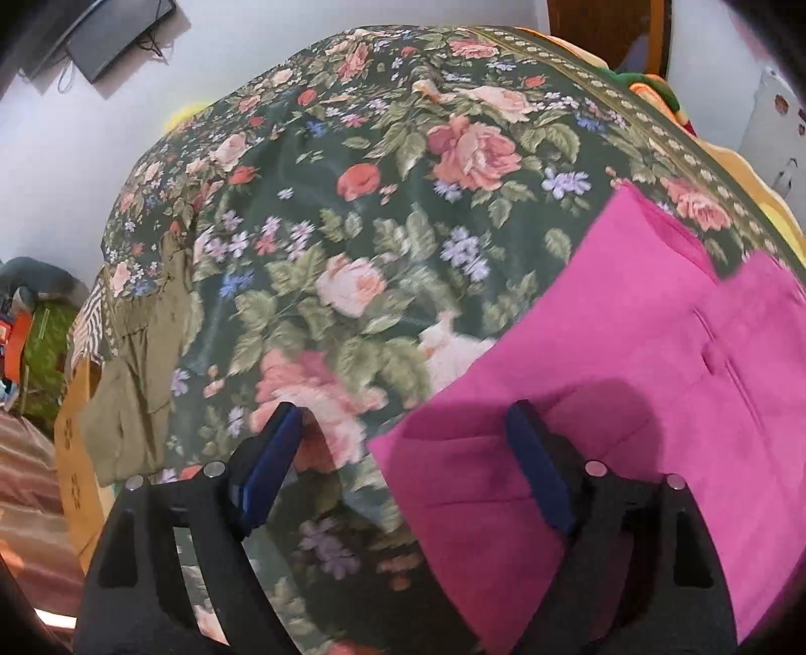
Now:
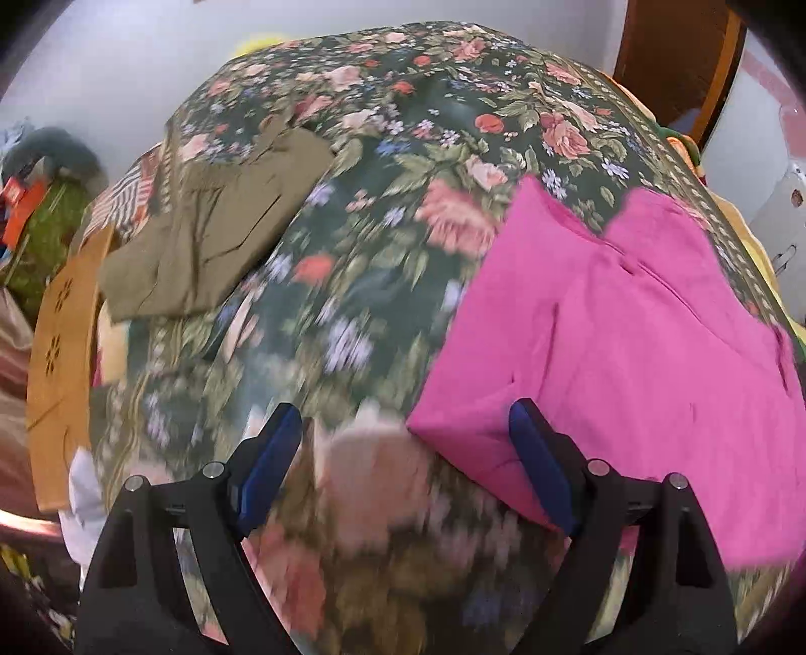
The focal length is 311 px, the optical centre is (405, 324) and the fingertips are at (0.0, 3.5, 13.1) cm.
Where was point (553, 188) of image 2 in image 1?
[465, 263]
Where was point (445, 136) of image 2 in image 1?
[294, 237]
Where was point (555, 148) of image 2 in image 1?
[463, 181]
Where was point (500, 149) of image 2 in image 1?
[375, 225]
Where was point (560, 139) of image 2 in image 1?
[470, 161]
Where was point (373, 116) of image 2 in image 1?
[207, 244]
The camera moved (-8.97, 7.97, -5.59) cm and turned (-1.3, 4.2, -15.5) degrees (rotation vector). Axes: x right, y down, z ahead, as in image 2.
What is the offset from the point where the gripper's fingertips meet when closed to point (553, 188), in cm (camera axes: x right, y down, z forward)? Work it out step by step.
Match in image 1: (465, 263)
Lens distortion: too large to triangulate
Depth: about 20.1 cm
Right of the camera: about 11.4 cm
Down from the camera: about -10.4 cm
From the fingertips = (right, down, depth) - fingertips = (11.4, -10.4, 20.1) - (0.0, 3.5, 13.1) = (11.4, -13.9, 7.0) cm
Between the fingers? no
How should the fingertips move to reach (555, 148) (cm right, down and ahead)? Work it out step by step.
Match in image 1: (463, 181)
Lens distortion: too large to triangulate
Depth: about 21.2 cm
Right of the camera: about 13.0 cm
Down from the camera: about -15.1 cm
From the fingertips = (right, down, depth) - fingertips = (13.0, -15.1, 21.2) - (0.0, 3.5, 13.1) = (13.0, -18.6, 8.1) cm
Between the fingers? no
